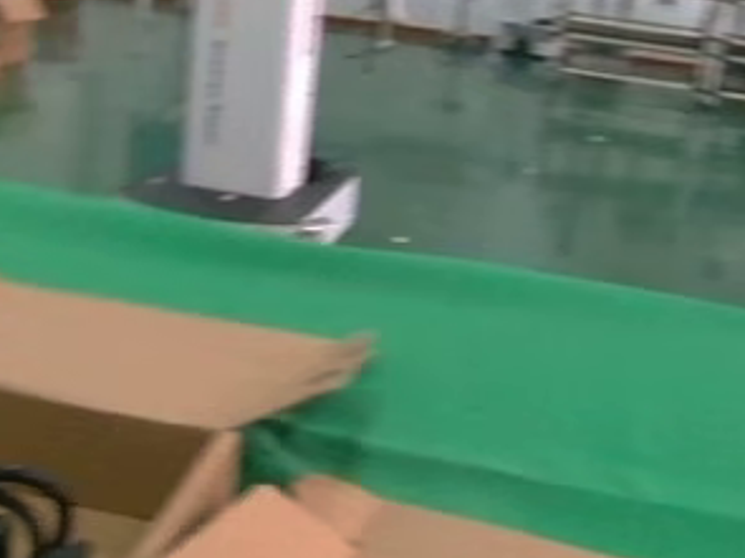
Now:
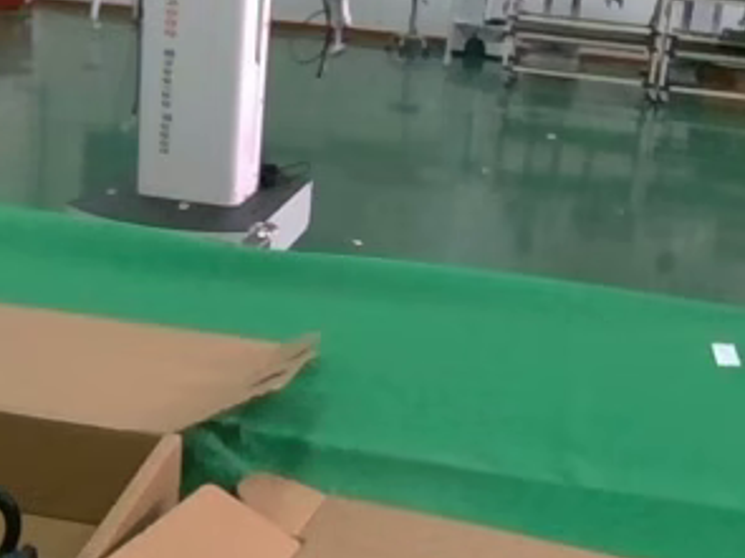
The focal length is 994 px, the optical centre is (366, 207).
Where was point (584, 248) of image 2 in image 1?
[629, 253]
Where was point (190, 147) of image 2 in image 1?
[238, 138]
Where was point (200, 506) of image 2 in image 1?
[254, 505]
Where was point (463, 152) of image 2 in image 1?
[508, 152]
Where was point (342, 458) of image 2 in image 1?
[397, 461]
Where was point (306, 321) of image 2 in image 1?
[359, 319]
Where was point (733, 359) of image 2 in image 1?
out of view
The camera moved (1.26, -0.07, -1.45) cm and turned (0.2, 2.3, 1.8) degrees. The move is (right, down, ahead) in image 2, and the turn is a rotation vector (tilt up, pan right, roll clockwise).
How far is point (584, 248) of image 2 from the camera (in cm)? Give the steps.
Match in image 1: (629, 253)
Lens distortion: small
With the camera's turn undone = (629, 253) rotated by (-0.2, -2.3, -1.8) degrees = (588, 248)
Shift in x = 588 − 584 = 4 px, too small to triangulate
Depth ≈ 336.8 cm
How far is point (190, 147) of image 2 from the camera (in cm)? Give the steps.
Match in image 1: (238, 138)
Lens distortion: small
With the camera's turn undone = (238, 138) rotated by (-0.2, -2.3, -1.8) degrees = (195, 146)
Shift in x = 195 − 190 = 5 px, too small to triangulate
Depth ≈ 259.1 cm
